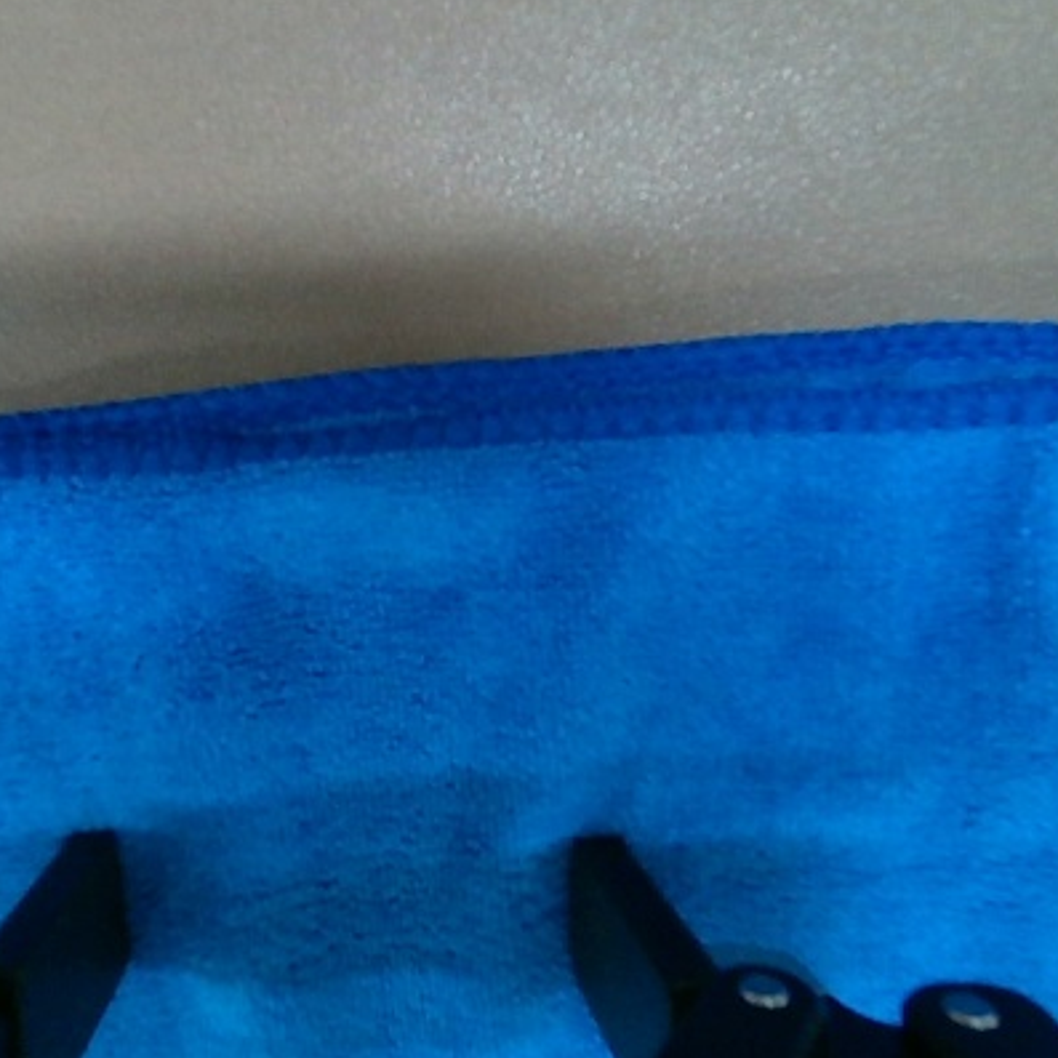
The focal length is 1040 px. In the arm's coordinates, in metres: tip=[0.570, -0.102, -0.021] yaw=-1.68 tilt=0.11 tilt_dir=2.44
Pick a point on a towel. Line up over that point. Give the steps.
Towel: at (872, 619)
Where the gripper would land: (351, 864)
Gap right in the picture: about 0.072 m
Gap up in the picture: about 0.046 m
Picture right, in the arm's axes = (cos(yaw), sin(yaw)) = (cos(-1.68), sin(-1.68)) = (-0.109, -0.994)
Picture up, in the arm's axes = (-sin(yaw), cos(yaw)) = (0.994, -0.109)
Move = gap right * picture right + gap up * picture up = 0.072 * (-0.109, -0.994) + 0.046 * (0.994, -0.109) = (0.038, -0.077) m
Target = tip + move = (0.570, -0.102) + (0.038, -0.077) = (0.608, -0.179) m
Length of the move = sqrt(0.038^2 + (-0.077)^2) = 0.086 m
Lined up to begin with (within 0.02 m)? 0.086 >= 0.02, so no
